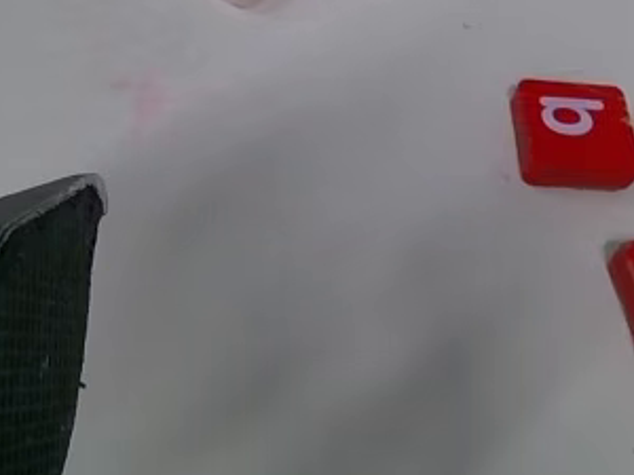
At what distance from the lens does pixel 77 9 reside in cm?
21.4

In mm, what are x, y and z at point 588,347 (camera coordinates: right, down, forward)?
(60, 24, 187)

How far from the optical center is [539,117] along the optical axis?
0.681 ft

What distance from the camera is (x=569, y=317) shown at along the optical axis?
190 mm

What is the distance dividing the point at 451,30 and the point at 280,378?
11.4 centimetres

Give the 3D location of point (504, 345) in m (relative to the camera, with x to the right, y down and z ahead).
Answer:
(0.041, 0.023, 0.184)

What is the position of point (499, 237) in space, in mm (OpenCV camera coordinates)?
(43, 0, 199)

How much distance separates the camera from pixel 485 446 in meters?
0.172

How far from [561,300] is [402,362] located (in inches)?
1.64

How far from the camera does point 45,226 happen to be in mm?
83

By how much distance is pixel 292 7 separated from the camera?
226 mm

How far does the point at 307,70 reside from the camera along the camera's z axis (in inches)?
8.51

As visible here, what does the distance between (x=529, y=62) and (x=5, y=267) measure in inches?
7.30

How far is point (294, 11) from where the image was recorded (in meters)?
0.226

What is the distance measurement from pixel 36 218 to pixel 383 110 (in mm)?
143

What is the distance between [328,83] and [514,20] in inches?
2.44

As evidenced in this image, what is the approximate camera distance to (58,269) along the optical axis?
8.7 centimetres

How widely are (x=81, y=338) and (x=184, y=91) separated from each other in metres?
0.123
